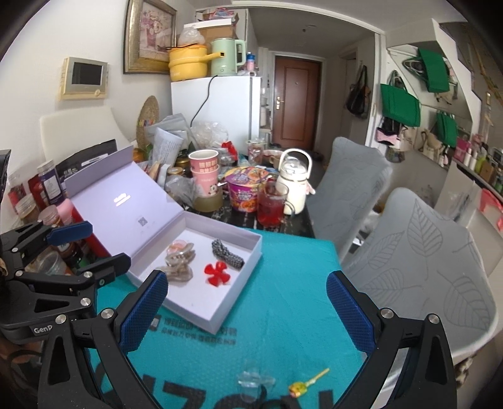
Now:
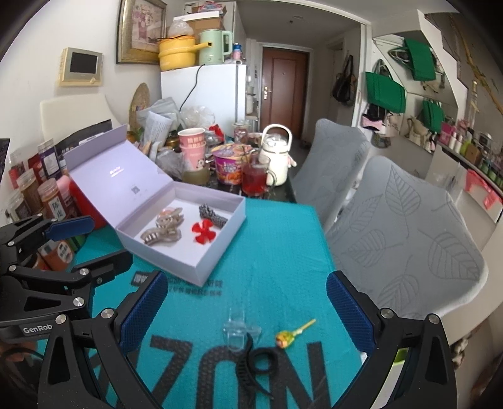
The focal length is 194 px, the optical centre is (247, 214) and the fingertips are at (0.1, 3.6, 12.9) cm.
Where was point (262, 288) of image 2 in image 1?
[278, 337]
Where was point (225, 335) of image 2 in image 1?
[239, 385]
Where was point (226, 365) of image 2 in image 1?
out of view
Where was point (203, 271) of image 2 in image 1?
[216, 317]
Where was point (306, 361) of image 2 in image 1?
[316, 407]
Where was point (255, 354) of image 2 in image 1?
[268, 404]
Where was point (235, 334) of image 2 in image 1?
[249, 385]
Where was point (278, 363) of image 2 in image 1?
out of view
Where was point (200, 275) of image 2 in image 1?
[213, 322]
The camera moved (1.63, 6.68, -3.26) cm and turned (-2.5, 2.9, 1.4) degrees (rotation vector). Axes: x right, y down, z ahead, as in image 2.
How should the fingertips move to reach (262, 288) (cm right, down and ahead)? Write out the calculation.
Match in image 1: (278, 337)
Lens distortion: too large to triangulate
Depth by eye ≈ 32.7 cm
Right of the camera ≈ 2.8 cm
Down from the camera ≈ 13.1 cm
Offset = (right, down, depth) - fingertips = (2.8, 13.1, 32.7) - (0.1, 3.6, 12.9) = (2.7, 9.5, 19.8) cm
Between the fingers? no
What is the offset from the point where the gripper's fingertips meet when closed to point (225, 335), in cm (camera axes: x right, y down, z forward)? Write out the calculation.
Match in image 1: (239, 385)
Lens distortion: too large to triangulate
Depth by eye ≈ 25.5 cm
Right of the camera ≈ -3.3 cm
Down from the camera ≈ 18.5 cm
Offset = (right, down, depth) - fingertips = (-3.3, 18.5, 25.5) - (0.1, 3.6, 12.9) = (-3.4, 14.9, 12.6) cm
Between the fingers? no
